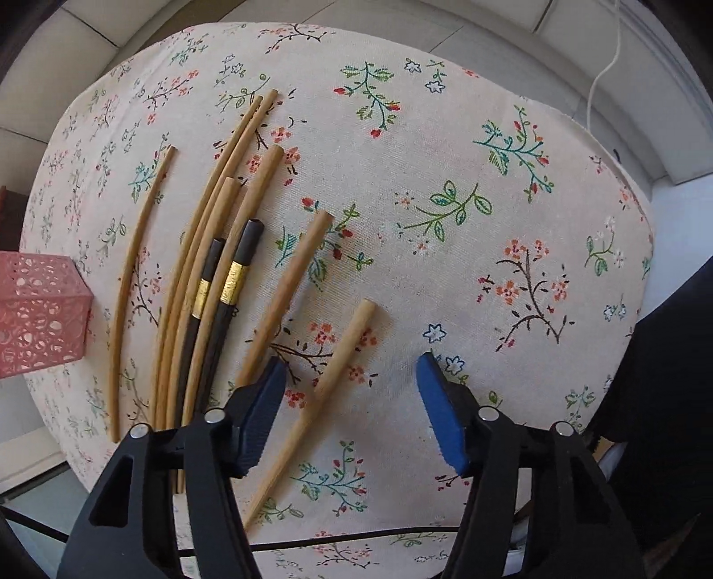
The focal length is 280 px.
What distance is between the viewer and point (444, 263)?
0.375ft

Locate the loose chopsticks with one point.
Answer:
[210, 276]

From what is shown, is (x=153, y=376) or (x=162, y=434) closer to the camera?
(x=162, y=434)

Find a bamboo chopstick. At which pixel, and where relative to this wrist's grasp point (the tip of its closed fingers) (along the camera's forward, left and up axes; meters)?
(332, 383), offset (-0.008, 0.010, -0.004)

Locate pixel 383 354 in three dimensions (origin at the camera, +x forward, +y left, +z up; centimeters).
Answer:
(11.9, -1.4, -2.7)

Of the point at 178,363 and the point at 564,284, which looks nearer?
the point at 564,284

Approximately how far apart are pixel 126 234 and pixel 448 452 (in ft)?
0.696

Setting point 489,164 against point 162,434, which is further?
point 489,164

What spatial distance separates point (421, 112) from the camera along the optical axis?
4.41 inches

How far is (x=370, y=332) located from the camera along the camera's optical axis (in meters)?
0.119

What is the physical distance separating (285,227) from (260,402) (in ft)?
0.254

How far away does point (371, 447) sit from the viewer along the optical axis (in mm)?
121

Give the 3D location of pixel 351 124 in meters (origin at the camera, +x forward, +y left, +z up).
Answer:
(0.116, 0.000, 0.084)

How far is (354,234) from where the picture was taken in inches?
4.67

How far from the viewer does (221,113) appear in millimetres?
124

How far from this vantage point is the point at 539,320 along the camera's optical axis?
0.359ft

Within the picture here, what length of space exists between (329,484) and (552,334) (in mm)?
142

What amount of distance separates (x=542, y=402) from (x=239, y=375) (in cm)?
15.8

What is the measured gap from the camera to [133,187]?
13.4 centimetres
